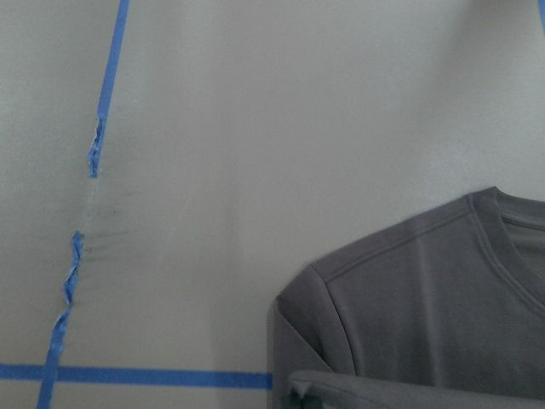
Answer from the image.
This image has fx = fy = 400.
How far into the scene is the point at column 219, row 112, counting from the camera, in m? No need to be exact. about 0.34 meters
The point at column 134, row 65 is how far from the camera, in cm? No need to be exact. about 36 centimeters
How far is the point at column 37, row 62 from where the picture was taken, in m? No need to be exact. about 0.36 meters
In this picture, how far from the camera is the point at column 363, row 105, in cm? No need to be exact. about 34 centimeters
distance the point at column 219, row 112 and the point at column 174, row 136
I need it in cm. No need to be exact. about 4 centimeters
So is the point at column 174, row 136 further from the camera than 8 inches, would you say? yep
